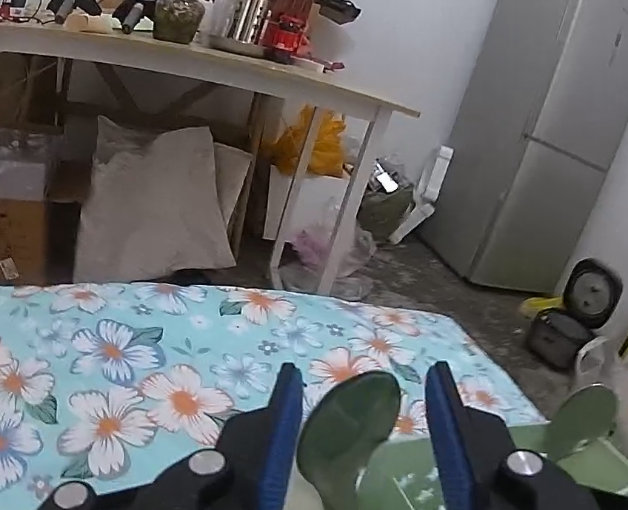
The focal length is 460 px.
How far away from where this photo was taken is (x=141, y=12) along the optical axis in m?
1.034

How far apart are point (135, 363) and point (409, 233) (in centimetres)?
221.8

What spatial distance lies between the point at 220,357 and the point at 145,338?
6.5 centimetres

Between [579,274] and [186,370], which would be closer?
[186,370]

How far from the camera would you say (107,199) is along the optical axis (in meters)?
1.170

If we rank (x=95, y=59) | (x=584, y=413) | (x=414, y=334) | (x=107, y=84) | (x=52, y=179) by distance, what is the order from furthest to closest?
(x=107, y=84)
(x=52, y=179)
(x=95, y=59)
(x=414, y=334)
(x=584, y=413)

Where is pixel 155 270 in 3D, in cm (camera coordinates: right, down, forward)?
(-50.9, 4.7, 140.1)

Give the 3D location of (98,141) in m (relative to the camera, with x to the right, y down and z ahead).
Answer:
(-0.656, -0.343, 1.240)

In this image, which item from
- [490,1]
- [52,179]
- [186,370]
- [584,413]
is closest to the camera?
[584,413]

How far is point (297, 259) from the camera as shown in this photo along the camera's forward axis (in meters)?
1.751

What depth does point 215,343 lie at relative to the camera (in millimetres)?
382

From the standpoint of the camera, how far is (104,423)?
275 mm

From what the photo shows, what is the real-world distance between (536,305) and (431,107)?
113.8 cm

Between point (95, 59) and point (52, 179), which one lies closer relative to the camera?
point (95, 59)

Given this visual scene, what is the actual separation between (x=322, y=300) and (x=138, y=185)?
96.0 centimetres

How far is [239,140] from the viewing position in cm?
162.3

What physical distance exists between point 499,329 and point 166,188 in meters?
1.387

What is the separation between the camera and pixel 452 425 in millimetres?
88

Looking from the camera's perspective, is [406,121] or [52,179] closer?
[52,179]

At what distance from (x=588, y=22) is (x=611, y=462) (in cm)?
202.1

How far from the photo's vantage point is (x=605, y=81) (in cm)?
167.7

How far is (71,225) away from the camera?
120.7cm

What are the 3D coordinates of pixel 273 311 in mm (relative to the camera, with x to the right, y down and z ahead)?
(-40, 55, 441)
